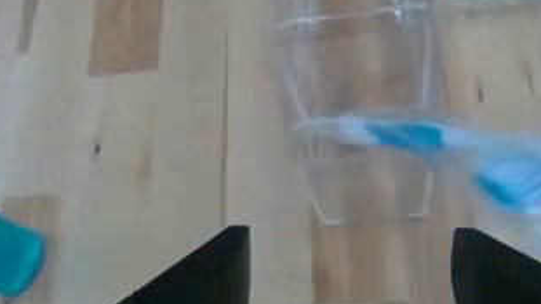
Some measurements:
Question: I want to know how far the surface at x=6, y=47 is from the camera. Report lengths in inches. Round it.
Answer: It's roughly 14 inches from the lens.

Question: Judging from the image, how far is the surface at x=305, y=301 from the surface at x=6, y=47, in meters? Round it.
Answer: approx 0.25 meters

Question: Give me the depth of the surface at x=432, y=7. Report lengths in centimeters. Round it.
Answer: About 31 centimeters.

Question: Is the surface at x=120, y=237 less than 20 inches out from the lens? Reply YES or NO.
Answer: YES

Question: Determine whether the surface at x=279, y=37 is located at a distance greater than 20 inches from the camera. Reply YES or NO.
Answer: NO

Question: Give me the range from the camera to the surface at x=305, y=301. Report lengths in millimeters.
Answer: Around 264 millimeters.

